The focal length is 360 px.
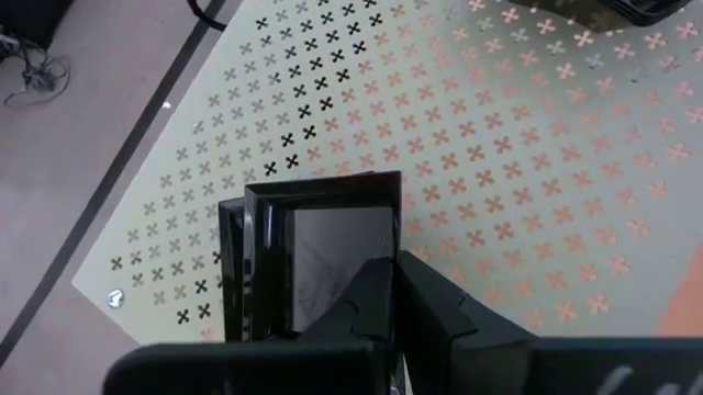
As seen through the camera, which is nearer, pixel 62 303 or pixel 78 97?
pixel 62 303

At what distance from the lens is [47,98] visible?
1625mm

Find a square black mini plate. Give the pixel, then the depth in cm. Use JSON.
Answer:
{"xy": [328, 237], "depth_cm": 12.3}

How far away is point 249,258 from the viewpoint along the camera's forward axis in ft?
0.39

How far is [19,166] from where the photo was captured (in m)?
1.59

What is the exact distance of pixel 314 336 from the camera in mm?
60

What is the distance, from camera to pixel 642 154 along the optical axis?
13.4 cm

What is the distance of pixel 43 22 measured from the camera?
1.64 meters

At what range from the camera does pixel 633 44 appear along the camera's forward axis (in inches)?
5.60

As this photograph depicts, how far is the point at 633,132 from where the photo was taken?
0.14m

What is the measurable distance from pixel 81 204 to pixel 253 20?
1677 millimetres

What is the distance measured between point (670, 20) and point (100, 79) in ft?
6.45

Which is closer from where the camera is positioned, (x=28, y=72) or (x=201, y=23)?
(x=201, y=23)

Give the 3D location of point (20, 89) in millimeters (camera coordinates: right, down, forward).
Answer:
(-1590, -534, 1677)

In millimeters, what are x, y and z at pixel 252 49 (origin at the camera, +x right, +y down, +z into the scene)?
(-53, -79, 184)

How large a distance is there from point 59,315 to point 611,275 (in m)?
1.82

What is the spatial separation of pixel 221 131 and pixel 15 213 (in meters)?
1.97

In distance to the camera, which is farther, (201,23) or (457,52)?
(201,23)
